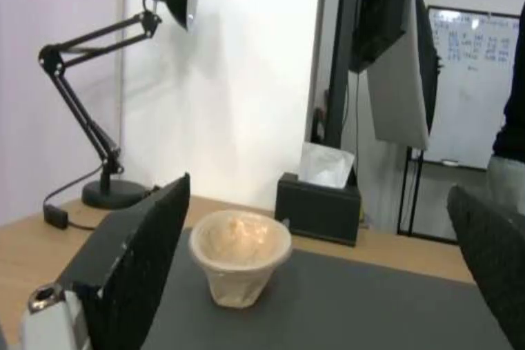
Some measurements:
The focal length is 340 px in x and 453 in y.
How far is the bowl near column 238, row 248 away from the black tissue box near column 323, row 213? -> about 266 millimeters
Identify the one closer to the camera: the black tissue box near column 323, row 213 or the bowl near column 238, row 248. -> the bowl
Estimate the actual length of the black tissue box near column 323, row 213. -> about 192 millimeters
